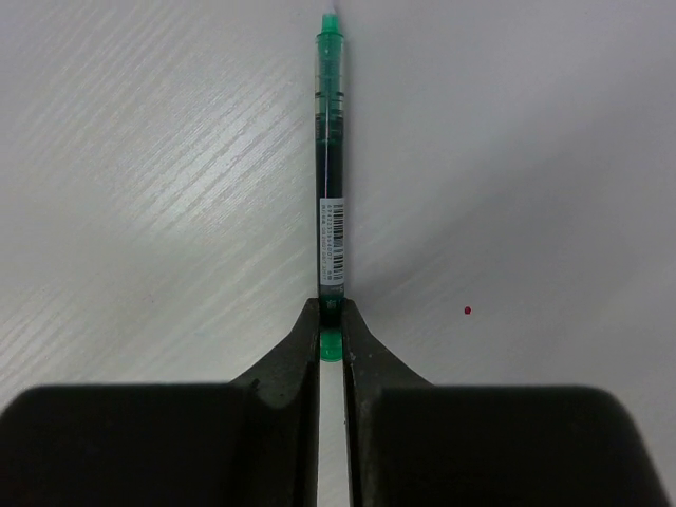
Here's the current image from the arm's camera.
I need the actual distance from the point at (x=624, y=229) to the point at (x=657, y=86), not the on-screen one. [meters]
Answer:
About 0.047 m.
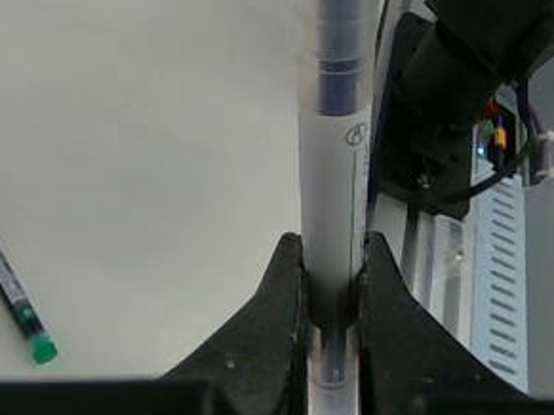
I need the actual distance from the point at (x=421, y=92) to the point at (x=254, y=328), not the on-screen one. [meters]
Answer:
About 0.427 m.
